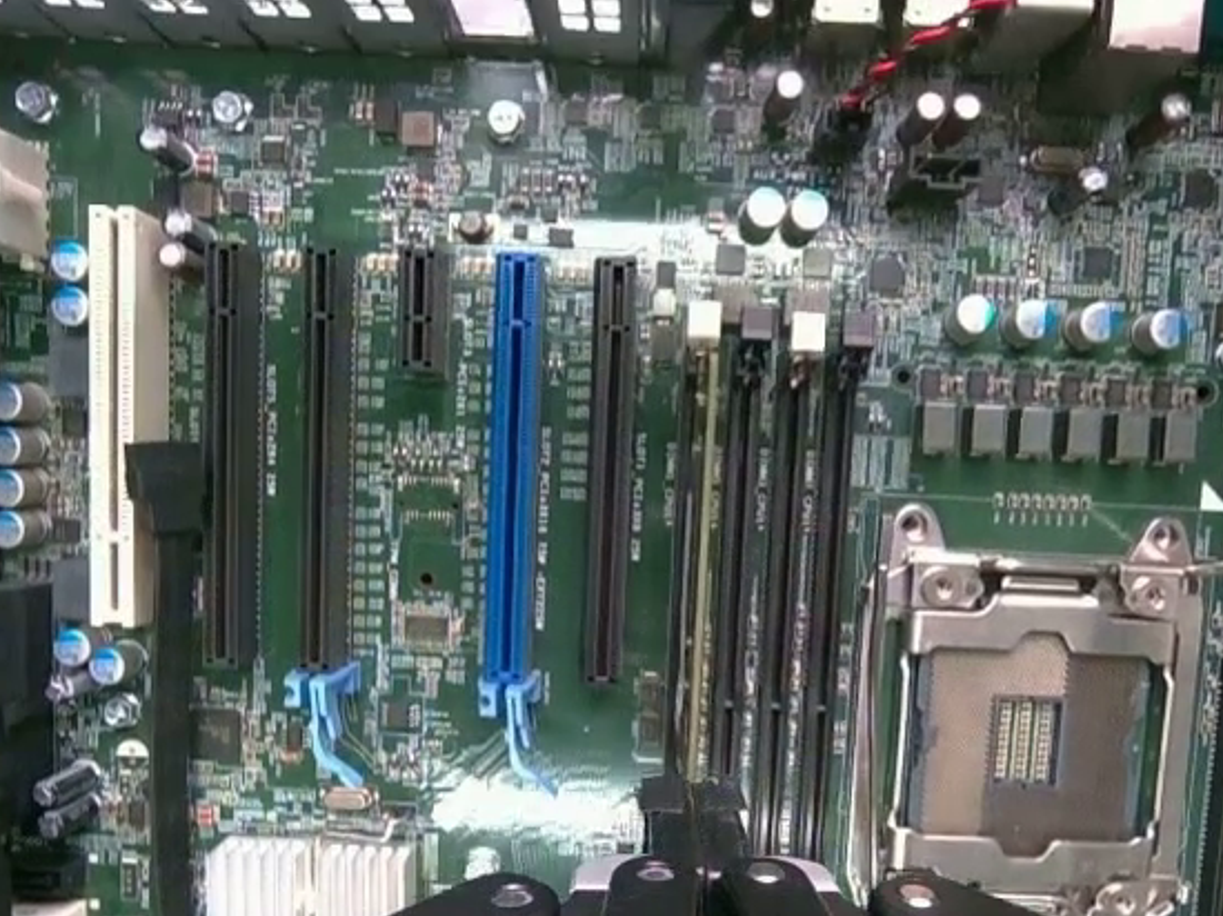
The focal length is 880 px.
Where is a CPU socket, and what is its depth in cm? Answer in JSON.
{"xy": [1050, 668], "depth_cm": 19.2}
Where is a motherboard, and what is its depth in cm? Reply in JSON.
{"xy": [643, 436], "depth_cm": 19.1}
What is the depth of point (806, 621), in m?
0.19
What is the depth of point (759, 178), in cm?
18.7
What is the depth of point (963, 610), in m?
0.19
